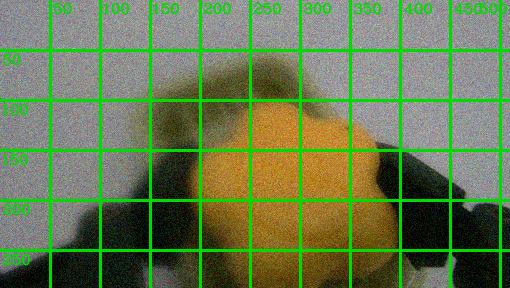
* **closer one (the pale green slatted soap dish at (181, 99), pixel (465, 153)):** the pale green slatted soap dish at (181, 99)
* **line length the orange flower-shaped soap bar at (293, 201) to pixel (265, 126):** 23 millimeters
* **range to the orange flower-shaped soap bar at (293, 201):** 67 millimeters
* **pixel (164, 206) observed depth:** 66 millimeters
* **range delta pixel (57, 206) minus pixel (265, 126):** 46 millimeters
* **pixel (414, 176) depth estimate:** 72 millimeters
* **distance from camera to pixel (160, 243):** 67 millimeters
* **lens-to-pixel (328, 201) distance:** 67 millimeters
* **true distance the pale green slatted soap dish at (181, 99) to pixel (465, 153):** 159 millimeters
